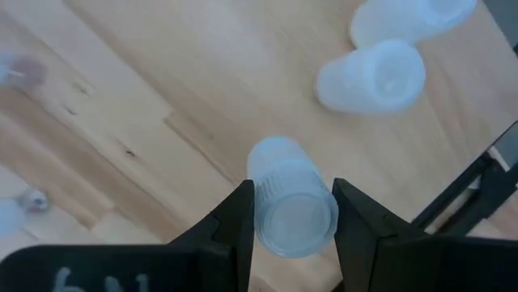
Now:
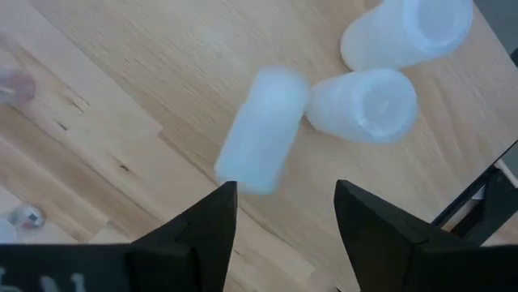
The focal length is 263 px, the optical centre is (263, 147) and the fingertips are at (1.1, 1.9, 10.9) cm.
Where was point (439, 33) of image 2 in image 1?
[446, 9]
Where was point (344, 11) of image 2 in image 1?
out of view
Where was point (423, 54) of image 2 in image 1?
[432, 28]
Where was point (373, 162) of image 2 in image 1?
[378, 140]
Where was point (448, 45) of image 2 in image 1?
[455, 19]
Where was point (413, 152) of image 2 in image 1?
[416, 132]
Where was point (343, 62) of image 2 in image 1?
[351, 44]
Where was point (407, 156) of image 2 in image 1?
[411, 135]
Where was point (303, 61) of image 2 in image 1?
[314, 42]
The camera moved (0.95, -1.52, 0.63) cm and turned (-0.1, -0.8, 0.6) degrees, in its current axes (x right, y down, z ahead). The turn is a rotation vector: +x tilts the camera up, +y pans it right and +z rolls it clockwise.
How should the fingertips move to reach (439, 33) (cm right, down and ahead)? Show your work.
In image 1: (446, 9)
Lens distortion: small
With the camera's turn undone = (446, 9) rotated by (0.1, 0.8, -0.6) degrees = (450, 5)
Disparity in y = 5 - 33 = -28 px
Pixels from centre = 5 - 147 = -142 px
Depth = (focal length * move down - pixels from centre * move ahead) / disparity = (263 * (-1.52) - (-142) * 0.63) / (-28) = (-399.76 - (-89.46)) / (-28) = -310.3 / (-28) = 11.1 cm
Right of the camera = (x - centre x) * depth / focal length = (439 - 263) * 11.1 / 263 = 7.4 cm
Down from the camera = (y - centre y) * depth / focal length = (33 - 147) * 11.1 / 263 = -4.8 cm
From the fingertips = (right, down, depth) - fingertips = (7.4, -4.8, 11.1) - (1.1, 1.9, 10.9) = (6.3, -6.7, 0.2) cm
Between the fingers? no
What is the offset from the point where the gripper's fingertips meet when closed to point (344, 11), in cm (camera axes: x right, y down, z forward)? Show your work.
In image 1: out of view, so can't triangulate
Depth by eye ≈ 15.5 cm
Right of the camera = (x - centre x) * depth / focal length = (344 - 263) * 15.5 / 263 = 4.8 cm
Down from the camera = (y - centre y) * depth / focal length = (11 - 147) * 15.5 / 263 = -8.0 cm
From the fingertips = (right, down, depth) - fingertips = (4.8, -8.0, 15.5) - (1.1, 1.9, 10.9) = (3.7, -9.9, 4.6) cm
Between the fingers? no
